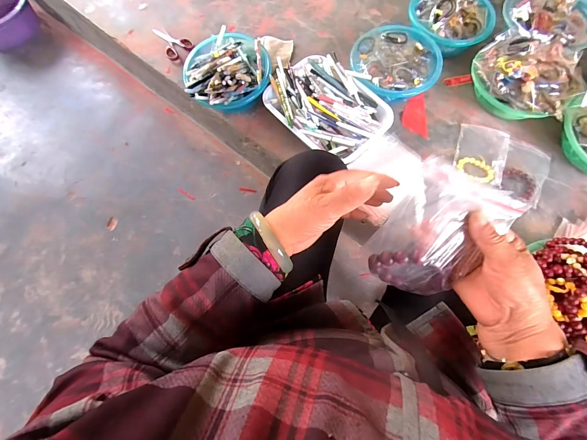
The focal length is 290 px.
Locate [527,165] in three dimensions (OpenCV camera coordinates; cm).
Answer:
(58.1, -13.6, 70.8)

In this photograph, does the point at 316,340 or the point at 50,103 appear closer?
the point at 316,340

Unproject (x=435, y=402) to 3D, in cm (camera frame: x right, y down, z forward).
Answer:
(9.9, 12.7, 19.8)

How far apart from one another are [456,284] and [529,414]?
0.118 metres

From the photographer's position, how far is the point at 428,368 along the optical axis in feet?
0.899

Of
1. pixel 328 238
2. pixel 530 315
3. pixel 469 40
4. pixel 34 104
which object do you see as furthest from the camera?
pixel 34 104

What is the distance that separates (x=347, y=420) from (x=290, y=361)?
2.16 inches

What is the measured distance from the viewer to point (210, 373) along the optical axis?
197 mm

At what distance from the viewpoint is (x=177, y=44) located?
0.844 meters

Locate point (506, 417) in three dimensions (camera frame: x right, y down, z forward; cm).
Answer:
(19.5, 18.1, 26.1)

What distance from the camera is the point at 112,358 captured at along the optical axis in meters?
0.250

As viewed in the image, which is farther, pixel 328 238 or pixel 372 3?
pixel 372 3

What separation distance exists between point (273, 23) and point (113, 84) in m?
0.631

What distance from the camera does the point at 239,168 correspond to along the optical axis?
91.3cm

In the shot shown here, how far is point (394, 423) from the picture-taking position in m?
0.182

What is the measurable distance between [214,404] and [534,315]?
27.3cm

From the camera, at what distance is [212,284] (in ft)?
0.888

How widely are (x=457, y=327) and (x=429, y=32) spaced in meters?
0.756

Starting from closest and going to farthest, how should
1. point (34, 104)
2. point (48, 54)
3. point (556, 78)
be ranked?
1. point (556, 78)
2. point (34, 104)
3. point (48, 54)

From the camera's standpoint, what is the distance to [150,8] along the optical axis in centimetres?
90.9

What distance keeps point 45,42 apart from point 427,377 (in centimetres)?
161.4

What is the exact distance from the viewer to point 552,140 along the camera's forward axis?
0.710 metres

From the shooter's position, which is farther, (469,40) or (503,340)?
(469,40)
